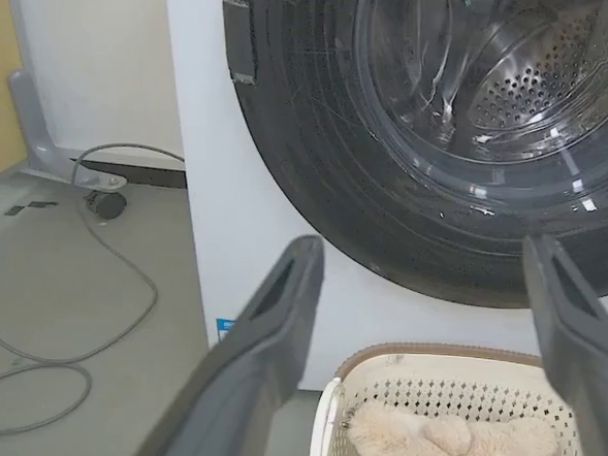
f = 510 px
Between the surface at (135, 197) and the surface at (592, 105), the lens is nearest to the surface at (592, 105).
The distance from the camera to the surface at (545, 37) is 0.422 m.
Of the surface at (206, 257) and the surface at (507, 152), the camera is farther from the surface at (206, 257).
In the real scene, the surface at (229, 14) and the surface at (400, 392) are separated by 0.423 m, point to point.
